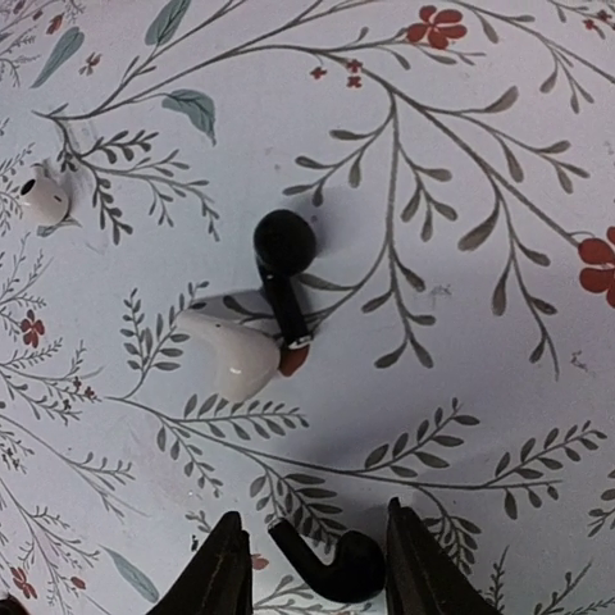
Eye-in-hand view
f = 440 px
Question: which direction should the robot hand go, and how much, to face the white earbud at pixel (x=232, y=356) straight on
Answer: left 0.7 in; up 1.4 in

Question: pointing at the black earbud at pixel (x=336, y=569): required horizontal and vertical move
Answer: right 0.2 in; down 0.6 in

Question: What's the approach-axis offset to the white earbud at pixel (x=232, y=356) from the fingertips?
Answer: 0.8 in

